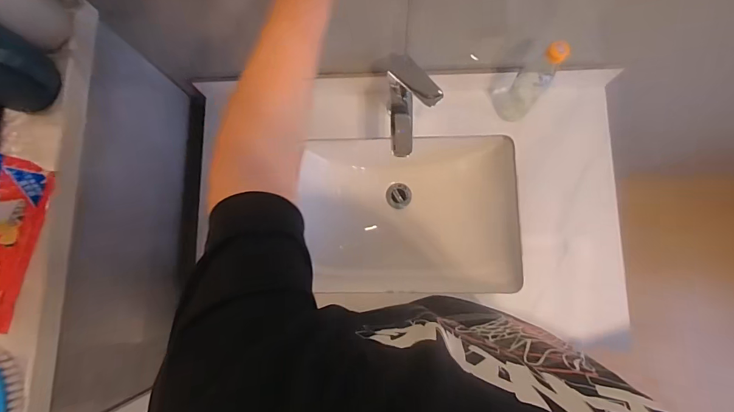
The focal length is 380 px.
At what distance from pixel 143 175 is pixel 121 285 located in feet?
0.64

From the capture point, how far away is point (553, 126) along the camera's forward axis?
0.74 meters

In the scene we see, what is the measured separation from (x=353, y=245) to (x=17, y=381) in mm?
554

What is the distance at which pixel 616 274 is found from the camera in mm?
662

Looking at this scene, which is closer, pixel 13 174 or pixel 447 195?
pixel 13 174

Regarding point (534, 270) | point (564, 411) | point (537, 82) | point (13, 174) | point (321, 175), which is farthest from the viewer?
point (321, 175)

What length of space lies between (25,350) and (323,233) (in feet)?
1.63

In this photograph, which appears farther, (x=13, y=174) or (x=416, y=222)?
(x=416, y=222)

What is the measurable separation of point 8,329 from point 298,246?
1.205 ft

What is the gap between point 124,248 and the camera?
61.4cm

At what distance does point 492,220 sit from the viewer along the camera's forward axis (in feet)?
2.52

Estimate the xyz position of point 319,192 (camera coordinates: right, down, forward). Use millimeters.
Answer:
(-101, -29, 809)

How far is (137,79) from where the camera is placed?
2.189 feet

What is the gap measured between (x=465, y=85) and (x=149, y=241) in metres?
0.67

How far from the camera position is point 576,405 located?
26.2cm

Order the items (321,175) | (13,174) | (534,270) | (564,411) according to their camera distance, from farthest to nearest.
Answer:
1. (321,175)
2. (534,270)
3. (13,174)
4. (564,411)

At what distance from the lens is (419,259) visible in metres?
0.82

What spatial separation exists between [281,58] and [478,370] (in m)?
0.32

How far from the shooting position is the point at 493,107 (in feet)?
2.46

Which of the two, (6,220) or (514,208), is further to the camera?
(514,208)

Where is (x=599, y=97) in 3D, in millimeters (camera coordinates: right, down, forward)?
(445, -208, 726)

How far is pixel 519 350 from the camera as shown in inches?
13.89

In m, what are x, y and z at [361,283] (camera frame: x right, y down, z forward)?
(-0.011, 0.166, 0.808)
